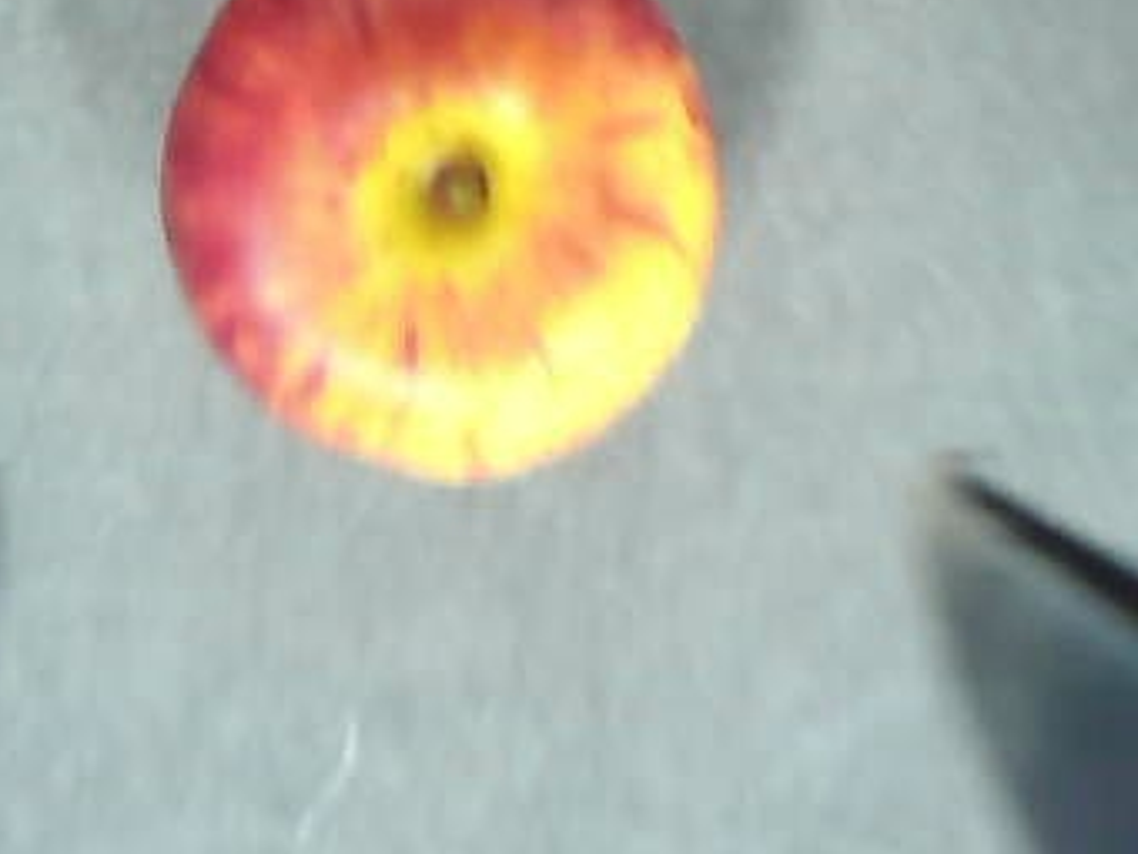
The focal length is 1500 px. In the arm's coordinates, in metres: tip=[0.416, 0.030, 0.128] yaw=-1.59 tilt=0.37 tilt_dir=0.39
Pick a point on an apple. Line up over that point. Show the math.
Apple: at (440, 185)
Going straight down, the gripper lands at: (528, 409)
Offset right in the image ≈ -0.012 m
Offset up in the image ≈ 0.027 m
Image right, in the arm's axes = (cos(yaw), sin(yaw)) = (cos(-1.59), sin(-1.59)) = (-0.019, -1.000)
Image up, in the arm's axes = (-sin(yaw), cos(yaw)) = (1.000, -0.019)
Move = offset right · image right + offset up · image up = -0.012 · (-0.019, -1.000) + 0.027 · (1.000, -0.019) = (0.027, 0.011) m
New position = tip + move = (0.416, 0.030) + (0.027, 0.011) = (0.443, 0.041) m
Distance to move = √(0.027² + 0.011²) = 0.029 m
Lined up already (within 0.02 m)? 0.029 ≥ 0.02, so no
